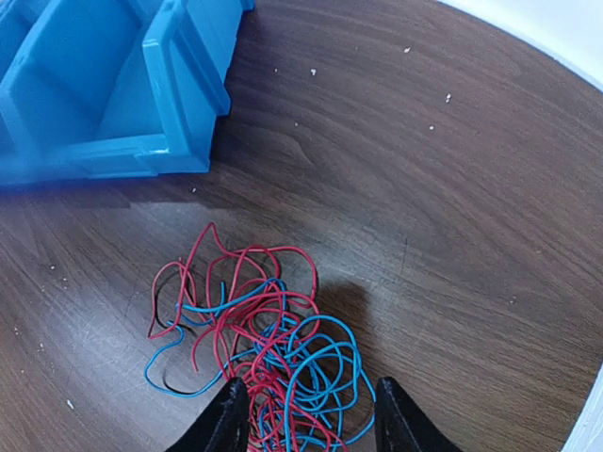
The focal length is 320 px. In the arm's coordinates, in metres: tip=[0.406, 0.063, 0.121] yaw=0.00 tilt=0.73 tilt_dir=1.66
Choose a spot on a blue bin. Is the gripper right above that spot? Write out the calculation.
Blue bin: at (114, 91)
Going straight down, the gripper lands at: (324, 360)
Offset right in the picture ≈ -0.201 m
Offset up in the picture ≈ 0.235 m
Picture right, in the arm's axes = (cos(yaw), sin(yaw)) = (cos(0.00), sin(0.00)) = (1.000, 0.000)
Picture up, in the arm's axes = (-sin(yaw), cos(yaw)) = (0.000, 1.000)
Move = offset right * picture right + offset up * picture up = -0.201 * (1.000, 0.000) + 0.235 * (0.000, 1.000) = (-0.201, 0.235) m
New position = tip + move = (0.406, 0.063) + (-0.201, 0.235) = (0.205, 0.298) m
Length of the move = sqrt((-0.201)^2 + 0.235^2) = 0.309 m
Lined up (within 0.02 m)? 0.309 >= 0.02, so no
